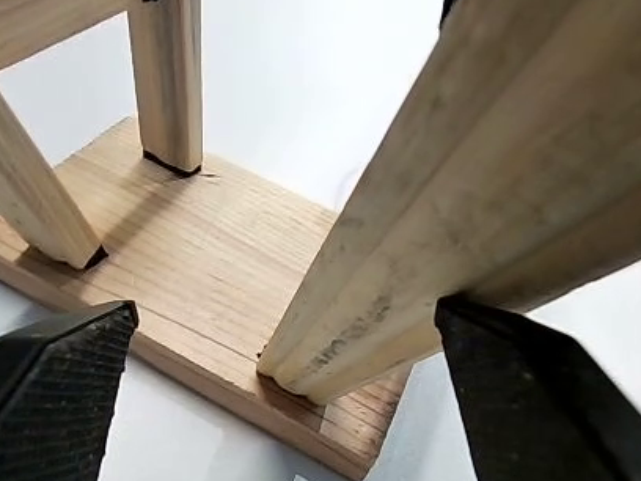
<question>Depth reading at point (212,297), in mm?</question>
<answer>~235 mm</answer>
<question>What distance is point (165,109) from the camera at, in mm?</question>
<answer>~266 mm</answer>
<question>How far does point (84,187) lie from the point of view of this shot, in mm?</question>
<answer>~266 mm</answer>
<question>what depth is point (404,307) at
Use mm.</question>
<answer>~107 mm</answer>
